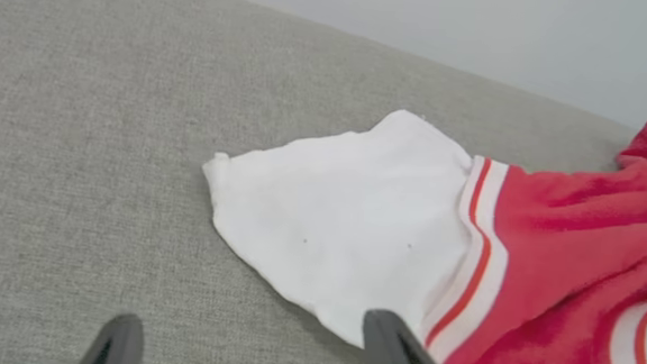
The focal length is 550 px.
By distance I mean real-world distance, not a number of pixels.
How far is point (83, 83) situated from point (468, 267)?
0.190 meters

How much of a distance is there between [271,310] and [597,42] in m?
0.582

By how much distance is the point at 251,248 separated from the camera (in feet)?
0.693

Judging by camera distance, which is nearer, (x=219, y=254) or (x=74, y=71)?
(x=219, y=254)

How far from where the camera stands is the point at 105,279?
0.181m

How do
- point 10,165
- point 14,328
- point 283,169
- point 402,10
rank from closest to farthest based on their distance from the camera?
1. point 14,328
2. point 10,165
3. point 283,169
4. point 402,10

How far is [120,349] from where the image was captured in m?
0.086

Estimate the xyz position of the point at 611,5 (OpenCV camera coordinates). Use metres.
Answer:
(0.290, -0.175, 0.627)

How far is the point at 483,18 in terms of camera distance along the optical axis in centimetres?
62.0

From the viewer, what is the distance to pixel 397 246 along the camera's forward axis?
0.231m

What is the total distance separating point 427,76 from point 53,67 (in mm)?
244

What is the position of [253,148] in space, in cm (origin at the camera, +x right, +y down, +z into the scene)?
(-3.3, -1.5, 26.1)

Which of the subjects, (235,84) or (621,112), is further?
(621,112)

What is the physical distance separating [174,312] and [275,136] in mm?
117

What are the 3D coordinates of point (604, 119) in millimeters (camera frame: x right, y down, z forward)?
(215, -45, 463)

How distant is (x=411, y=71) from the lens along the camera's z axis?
0.401 meters

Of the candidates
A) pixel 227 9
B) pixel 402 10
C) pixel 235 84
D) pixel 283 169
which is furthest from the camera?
pixel 402 10

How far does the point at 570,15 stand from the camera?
62.9 centimetres

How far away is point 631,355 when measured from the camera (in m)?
0.206

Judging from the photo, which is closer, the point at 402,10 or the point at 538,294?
the point at 538,294

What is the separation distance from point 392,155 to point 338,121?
0.039m

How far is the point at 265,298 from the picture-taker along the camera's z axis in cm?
19.9

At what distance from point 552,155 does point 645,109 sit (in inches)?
16.75
